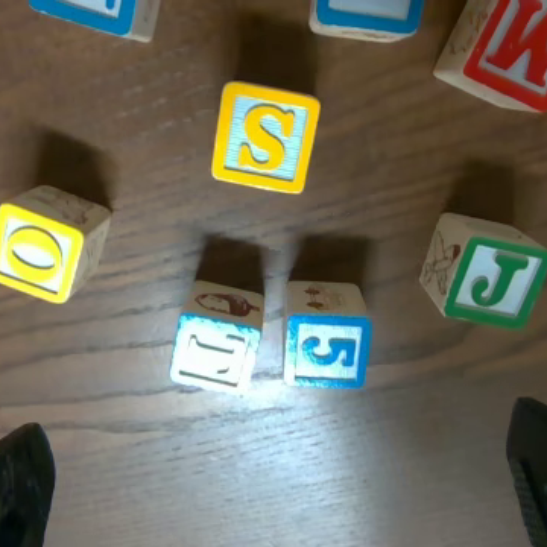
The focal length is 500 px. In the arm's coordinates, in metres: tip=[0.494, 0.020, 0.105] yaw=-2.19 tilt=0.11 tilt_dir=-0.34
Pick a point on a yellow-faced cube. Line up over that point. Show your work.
Yellow-faced cube: at (266, 116)
Going straight down, the gripper lands at: (273, 271)
Offset right in the picture ≈ -0.003 m
Offset up in the picture ≈ 0.061 m
Picture right, in the arm's axes = (cos(yaw), sin(yaw)) = (cos(-2.19), sin(-2.19)) = (-0.580, -0.814)
Picture up, in the arm's axes = (-sin(yaw), cos(yaw)) = (0.814, -0.580)
Move = offset right × picture right + offset up × picture up = -0.003 × (-0.580, -0.814) + 0.061 × (0.814, -0.580) = (0.051, -0.033) m
New position = tip + move = (0.494, 0.020) + (0.051, -0.033) = (0.545, -0.013) m
Distance to move = √(0.051² + (-0.033)²) = 0.061 m
Lined up before moving (within 0.02 m)? 0.061 ≥ 0.02, so no
